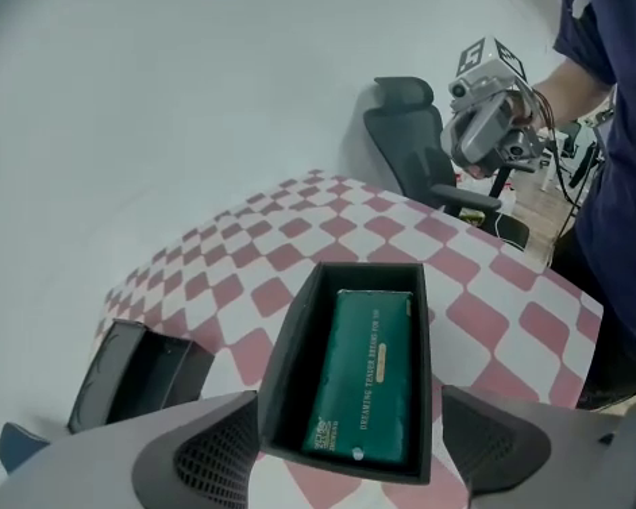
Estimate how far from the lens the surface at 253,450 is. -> 5.9 cm
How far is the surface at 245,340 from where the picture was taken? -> 29.8 cm
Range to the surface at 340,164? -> 92.1 cm
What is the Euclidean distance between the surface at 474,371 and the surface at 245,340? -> 32.6 cm
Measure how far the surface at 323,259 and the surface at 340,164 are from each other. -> 68.4 cm
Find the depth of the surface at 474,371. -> 17.0 cm
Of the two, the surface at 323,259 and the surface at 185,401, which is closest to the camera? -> The surface at 185,401
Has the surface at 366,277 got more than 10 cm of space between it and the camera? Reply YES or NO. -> YES
